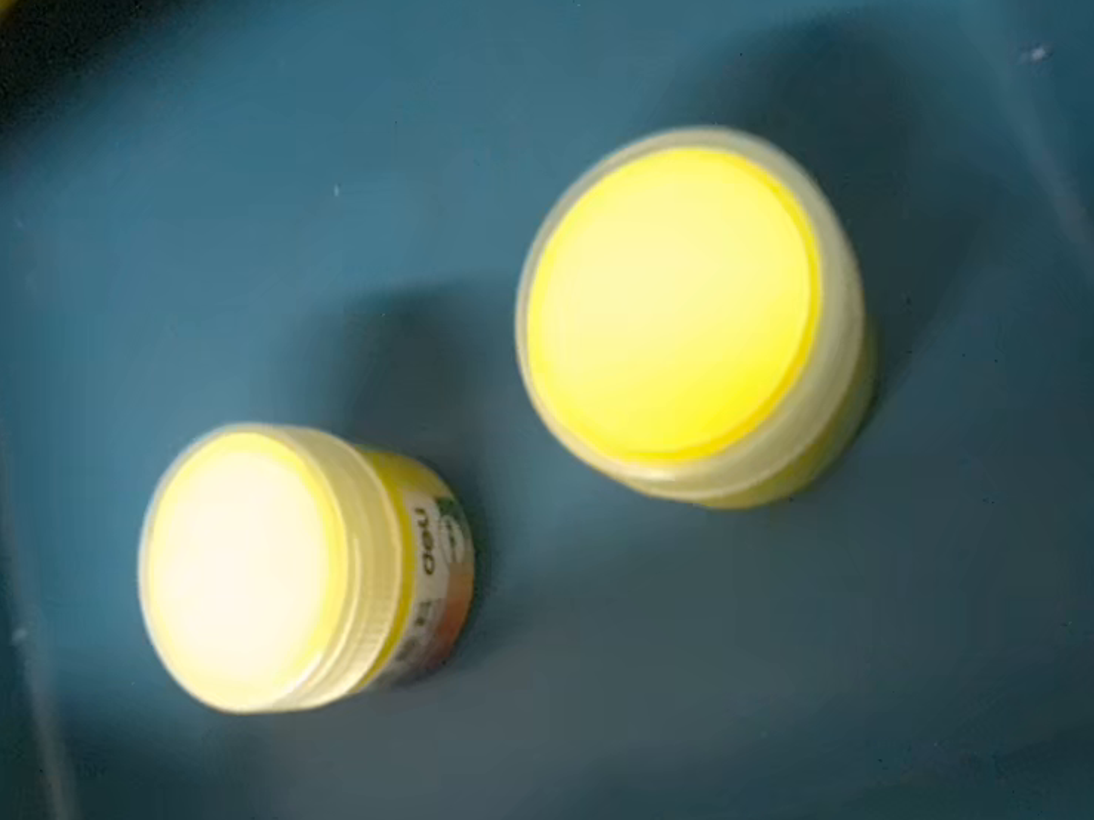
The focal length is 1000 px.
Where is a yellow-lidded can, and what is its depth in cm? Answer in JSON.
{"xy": [687, 301], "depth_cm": 9.8}
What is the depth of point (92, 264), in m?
0.18
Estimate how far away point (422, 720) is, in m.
0.14
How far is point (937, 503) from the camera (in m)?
0.12
